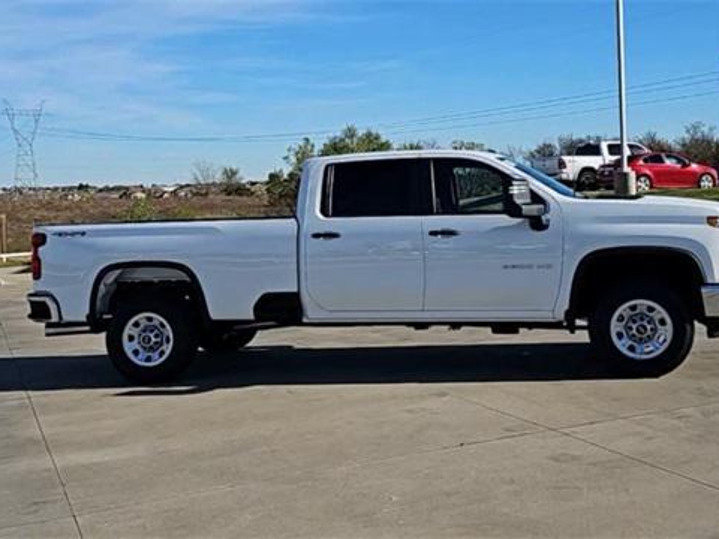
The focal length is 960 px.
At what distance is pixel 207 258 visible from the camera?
907cm

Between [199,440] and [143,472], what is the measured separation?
30.9 inches

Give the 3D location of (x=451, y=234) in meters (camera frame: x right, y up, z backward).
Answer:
(0.84, 0.32, -8.70)

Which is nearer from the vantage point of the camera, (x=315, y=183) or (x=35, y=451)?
(x=35, y=451)

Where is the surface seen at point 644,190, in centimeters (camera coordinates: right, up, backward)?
(979, 270, -3264)

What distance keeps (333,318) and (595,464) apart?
141 inches

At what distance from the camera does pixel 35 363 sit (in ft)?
37.6

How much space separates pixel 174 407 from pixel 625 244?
4189 millimetres

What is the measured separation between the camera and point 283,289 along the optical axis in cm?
899

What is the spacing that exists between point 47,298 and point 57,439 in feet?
7.49

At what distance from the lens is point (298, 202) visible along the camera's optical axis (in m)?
9.17

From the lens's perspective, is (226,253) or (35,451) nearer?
(35,451)

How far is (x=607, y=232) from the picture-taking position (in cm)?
845

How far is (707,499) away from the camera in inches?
205

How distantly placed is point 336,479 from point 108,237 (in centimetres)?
434

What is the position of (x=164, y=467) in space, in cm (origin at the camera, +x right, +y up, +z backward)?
(-130, -132, -641)

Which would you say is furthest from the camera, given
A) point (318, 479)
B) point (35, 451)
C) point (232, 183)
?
point (232, 183)

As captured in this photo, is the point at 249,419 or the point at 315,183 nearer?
the point at 249,419

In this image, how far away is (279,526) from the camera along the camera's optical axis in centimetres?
512

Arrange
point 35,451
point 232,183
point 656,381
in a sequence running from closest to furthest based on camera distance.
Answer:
point 35,451 → point 656,381 → point 232,183

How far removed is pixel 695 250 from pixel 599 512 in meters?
3.92

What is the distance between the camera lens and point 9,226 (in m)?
47.9

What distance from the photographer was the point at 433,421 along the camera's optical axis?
7.27m
